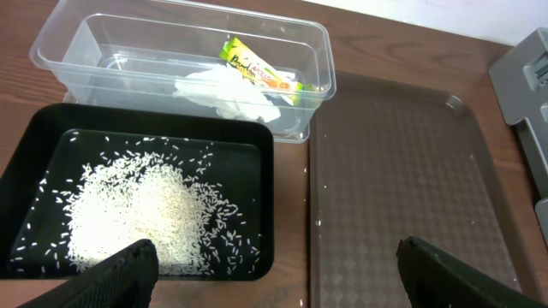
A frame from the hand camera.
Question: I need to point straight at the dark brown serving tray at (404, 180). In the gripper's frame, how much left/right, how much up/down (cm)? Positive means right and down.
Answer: (18.6, 13.9)

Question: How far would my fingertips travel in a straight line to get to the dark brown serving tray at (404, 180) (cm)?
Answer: 35.9

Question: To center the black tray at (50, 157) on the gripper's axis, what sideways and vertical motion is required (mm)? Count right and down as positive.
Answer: (-264, 73)

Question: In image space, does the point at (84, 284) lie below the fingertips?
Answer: yes

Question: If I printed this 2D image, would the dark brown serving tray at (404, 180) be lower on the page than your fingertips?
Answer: no

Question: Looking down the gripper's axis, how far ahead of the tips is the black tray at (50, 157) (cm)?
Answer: 21.5

